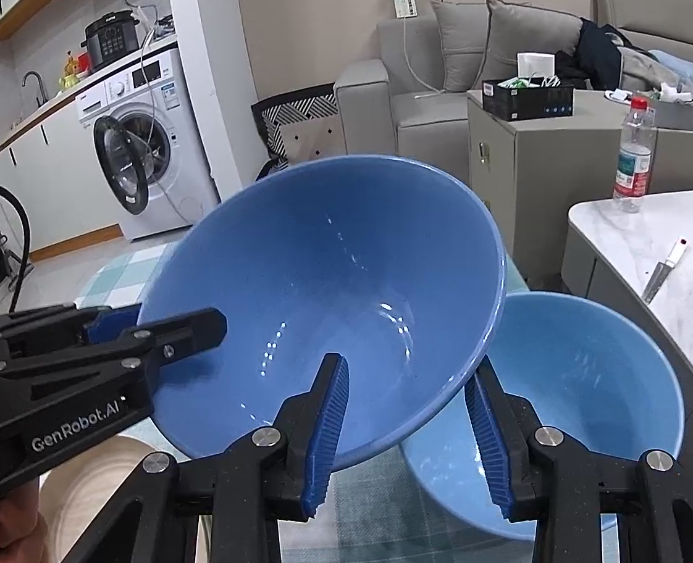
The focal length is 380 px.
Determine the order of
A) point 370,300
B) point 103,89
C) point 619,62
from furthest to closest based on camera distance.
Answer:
point 103,89
point 619,62
point 370,300

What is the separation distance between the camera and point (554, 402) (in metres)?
0.23

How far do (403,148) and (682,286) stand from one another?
1034 mm

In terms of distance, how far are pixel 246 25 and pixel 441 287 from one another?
81.39 inches

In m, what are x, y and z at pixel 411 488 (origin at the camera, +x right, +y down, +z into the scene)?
(0.041, 0.147, 0.236)

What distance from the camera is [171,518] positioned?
62 millimetres

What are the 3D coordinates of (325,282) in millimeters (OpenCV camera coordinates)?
(-12, 1, 221)

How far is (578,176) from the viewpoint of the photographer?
0.66 meters

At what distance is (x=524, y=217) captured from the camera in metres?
0.74

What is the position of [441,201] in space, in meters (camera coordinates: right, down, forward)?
(0.044, -0.038, 0.172)

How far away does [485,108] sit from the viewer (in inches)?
29.77

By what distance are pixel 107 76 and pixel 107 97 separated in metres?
0.12

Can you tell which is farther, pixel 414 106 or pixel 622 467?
pixel 414 106

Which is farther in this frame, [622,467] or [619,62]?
[619,62]

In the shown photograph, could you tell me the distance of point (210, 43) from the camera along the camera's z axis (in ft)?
4.24

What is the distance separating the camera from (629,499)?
0.177 feet

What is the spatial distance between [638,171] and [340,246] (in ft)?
2.09

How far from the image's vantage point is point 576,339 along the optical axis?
22.1 cm

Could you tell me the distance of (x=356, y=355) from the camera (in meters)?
0.20

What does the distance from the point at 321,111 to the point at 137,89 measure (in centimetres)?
99.4

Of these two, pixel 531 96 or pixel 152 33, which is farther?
pixel 152 33

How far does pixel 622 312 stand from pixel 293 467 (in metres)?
0.58

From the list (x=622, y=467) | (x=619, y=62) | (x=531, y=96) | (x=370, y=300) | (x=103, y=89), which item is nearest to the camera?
(x=622, y=467)
